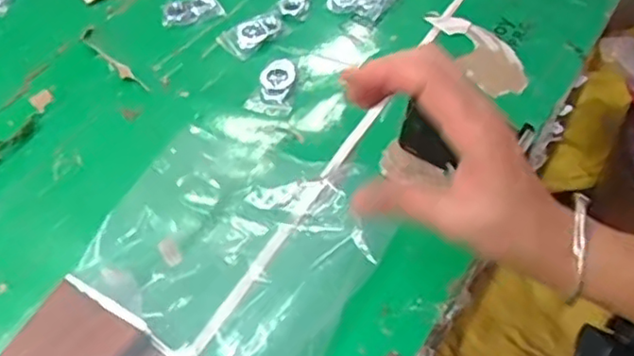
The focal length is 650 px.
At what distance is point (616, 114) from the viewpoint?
3.214ft

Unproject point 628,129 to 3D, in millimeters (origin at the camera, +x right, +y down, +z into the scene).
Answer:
(404, -62, 817)

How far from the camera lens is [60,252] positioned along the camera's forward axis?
558 mm

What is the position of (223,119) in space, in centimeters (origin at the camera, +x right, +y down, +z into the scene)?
(-9.0, -5.6, 62.7)

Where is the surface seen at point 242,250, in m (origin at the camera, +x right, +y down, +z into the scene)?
(-0.061, 0.060, 0.539)

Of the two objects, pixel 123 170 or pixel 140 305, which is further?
pixel 123 170

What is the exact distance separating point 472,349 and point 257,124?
0.57 metres

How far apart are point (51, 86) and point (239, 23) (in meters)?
0.20

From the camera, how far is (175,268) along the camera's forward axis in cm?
53.9

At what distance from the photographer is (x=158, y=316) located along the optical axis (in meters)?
0.51

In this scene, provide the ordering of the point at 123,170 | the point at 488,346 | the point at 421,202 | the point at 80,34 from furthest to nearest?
the point at 488,346, the point at 80,34, the point at 123,170, the point at 421,202

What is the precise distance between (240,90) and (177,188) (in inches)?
5.60

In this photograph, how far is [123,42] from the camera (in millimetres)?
686

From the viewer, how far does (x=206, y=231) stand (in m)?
0.55

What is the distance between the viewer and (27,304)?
532 mm

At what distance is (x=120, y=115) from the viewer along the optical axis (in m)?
0.63

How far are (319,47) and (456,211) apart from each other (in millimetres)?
384

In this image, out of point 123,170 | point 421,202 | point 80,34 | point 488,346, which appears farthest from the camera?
point 488,346

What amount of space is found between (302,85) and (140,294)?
0.25 metres

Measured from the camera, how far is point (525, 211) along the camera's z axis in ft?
1.12

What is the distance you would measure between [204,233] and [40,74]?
271 mm

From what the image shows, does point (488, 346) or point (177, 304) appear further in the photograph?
point (488, 346)
